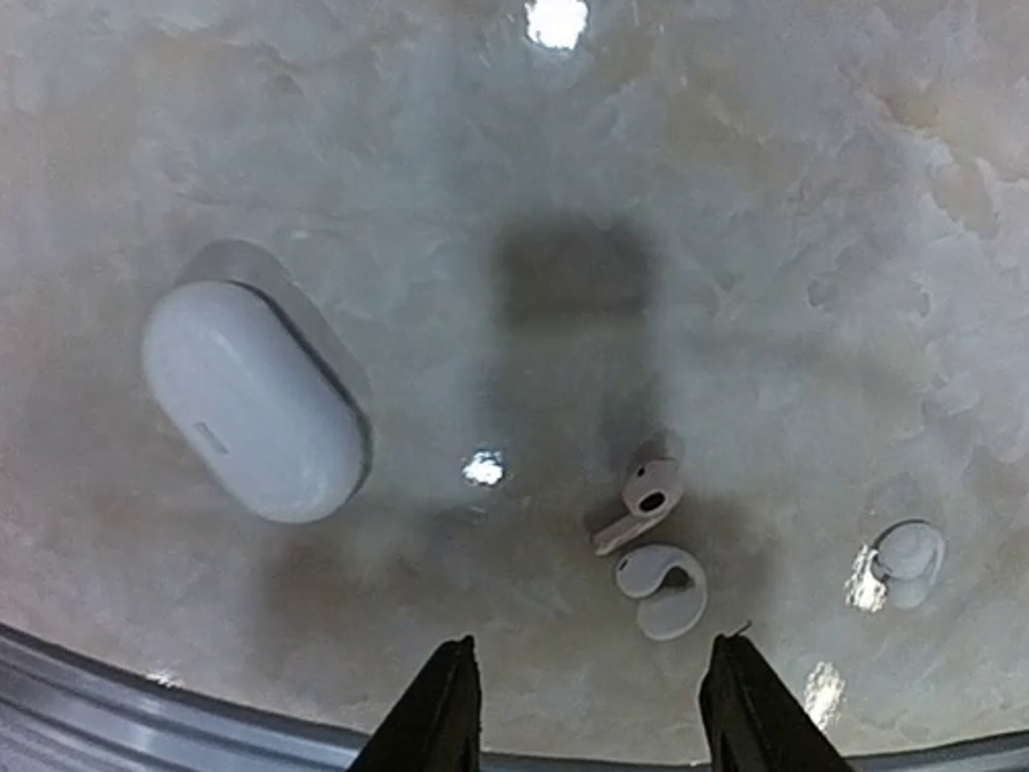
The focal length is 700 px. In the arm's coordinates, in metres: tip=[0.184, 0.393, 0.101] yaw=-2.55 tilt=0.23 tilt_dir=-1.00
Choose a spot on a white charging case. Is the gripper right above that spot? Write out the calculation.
White charging case: pixel (235, 382)
Spot straight below the gripper: (588, 453)
Error right in the picture ~ -0.081 m
Error up in the picture ~ 0.027 m
Picture right, in the arm's axes = (cos(yaw), sin(yaw)) = (cos(-2.55), sin(-2.55)) = (-0.830, -0.558)
Picture up, in the arm's axes = (-sin(yaw), cos(yaw)) = (0.558, -0.830)
Move = error right * picture right + error up * picture up = -0.081 * (-0.830, -0.558) + 0.027 * (0.558, -0.830) = (0.082, 0.023) m
Target = tip + move = (0.184, 0.393) + (0.082, 0.023) = (0.266, 0.416) m
Length of the move = sqrt(0.082**2 + 0.023**2) = 0.085 m
Lined up (within 0.02 m)? 0.085 >= 0.02, so no
